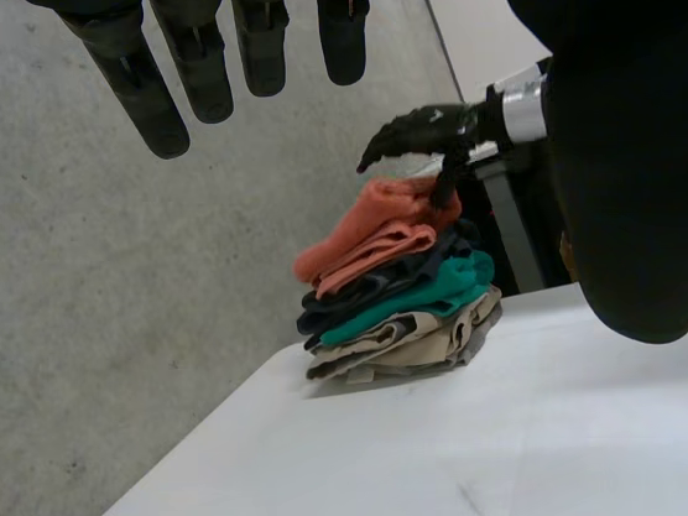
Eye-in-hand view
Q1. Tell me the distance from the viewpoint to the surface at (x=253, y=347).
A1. 941 mm

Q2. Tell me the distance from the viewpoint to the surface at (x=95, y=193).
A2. 751 mm

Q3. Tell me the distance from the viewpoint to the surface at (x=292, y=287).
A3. 1086 mm

